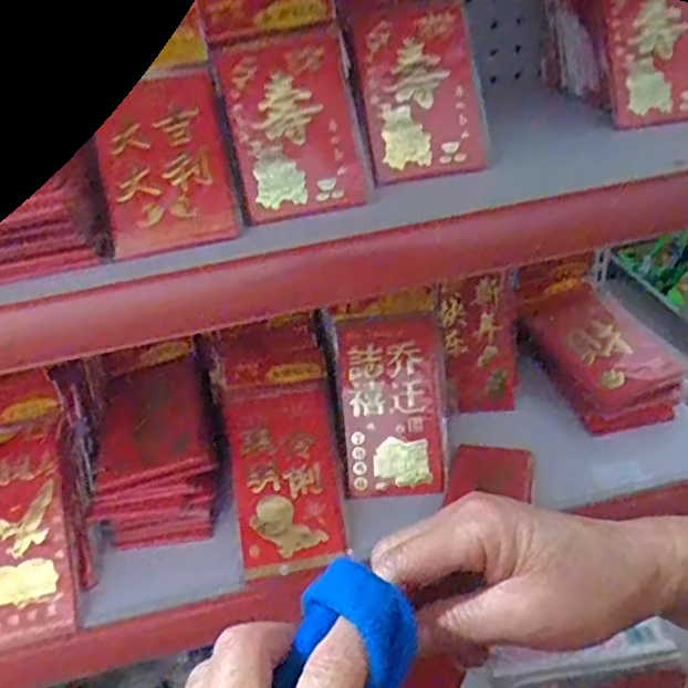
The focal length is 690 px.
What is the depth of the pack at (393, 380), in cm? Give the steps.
Endpoints: (377, 297), (404, 494)
Real span ≈ 19.0 cm
Apparent span = √((404 - 377)² + (494 - 297)²) = 199 px
Depth = focal length · real span / apparent span = 690 · 19.0 / 199 = 65.9 cm
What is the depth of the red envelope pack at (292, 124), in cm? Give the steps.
Endpoints: (274, 36), (313, 213)
Real span ≈ 12.1 cm
Apparent span = √((313 - 274)² + (213 - 36)²) = 181 px
Depth = focal length · real span / apparent span = 690 · 12.1 / 181 = 46.1 cm
